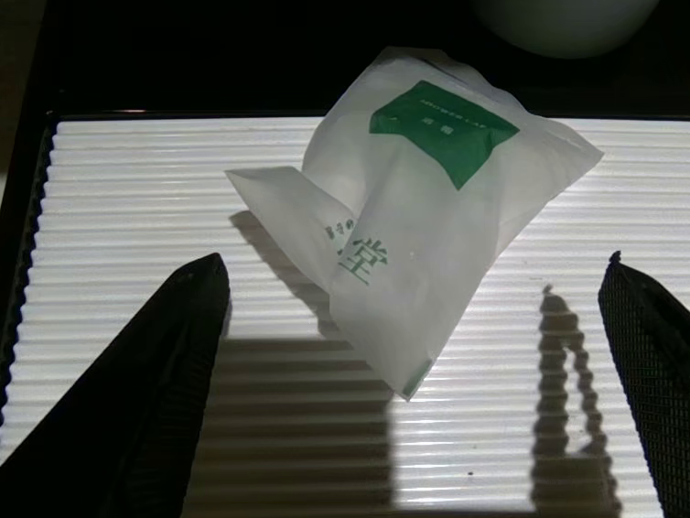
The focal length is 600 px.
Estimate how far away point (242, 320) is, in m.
0.150
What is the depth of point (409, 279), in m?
0.125
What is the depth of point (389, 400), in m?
0.147
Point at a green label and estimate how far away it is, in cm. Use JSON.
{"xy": [458, 132], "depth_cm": 13.8}
